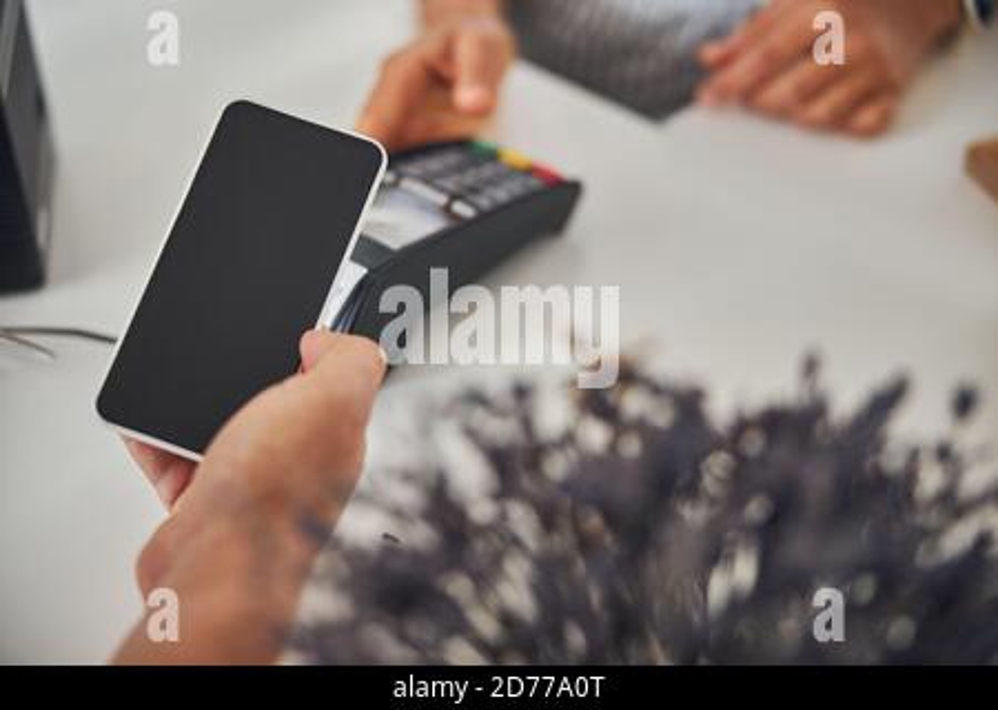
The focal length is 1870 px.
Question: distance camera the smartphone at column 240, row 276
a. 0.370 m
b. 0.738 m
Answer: b

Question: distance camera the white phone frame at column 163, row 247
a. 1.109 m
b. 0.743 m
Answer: b

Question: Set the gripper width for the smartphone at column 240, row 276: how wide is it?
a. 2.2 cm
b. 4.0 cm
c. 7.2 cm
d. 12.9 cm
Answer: c

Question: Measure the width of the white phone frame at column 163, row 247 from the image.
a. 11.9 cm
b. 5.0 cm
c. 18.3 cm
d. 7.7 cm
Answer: d

